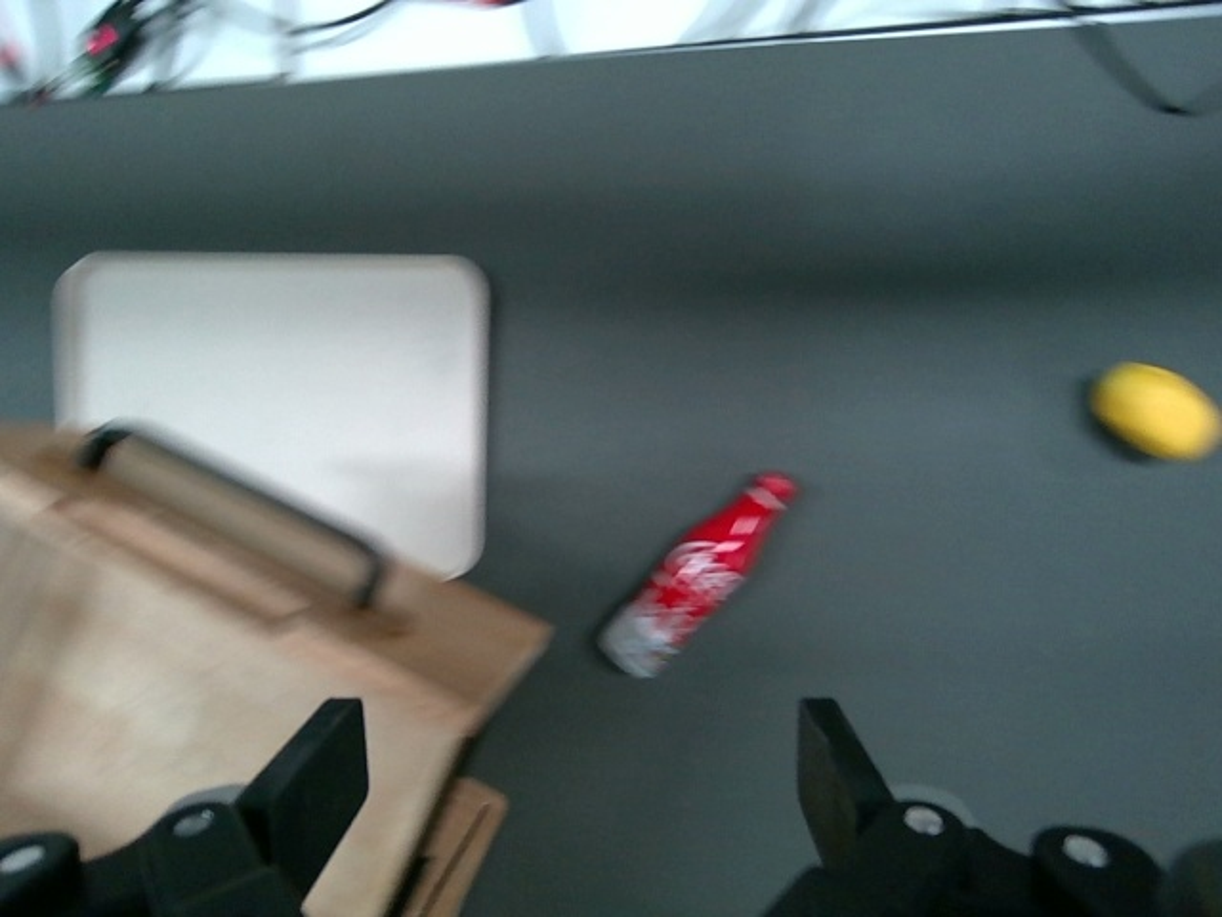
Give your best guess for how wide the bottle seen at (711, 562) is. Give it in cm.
Around 5.5 centimeters across.
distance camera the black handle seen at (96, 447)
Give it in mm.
The camera is 382 millimeters from the black handle seen at (96, 447).
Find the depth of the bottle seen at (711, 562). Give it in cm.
56.1 centimeters from the camera.
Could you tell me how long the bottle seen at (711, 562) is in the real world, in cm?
Around 20.1 centimeters, longest side.
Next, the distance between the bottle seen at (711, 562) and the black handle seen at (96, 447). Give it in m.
~0.397 meters
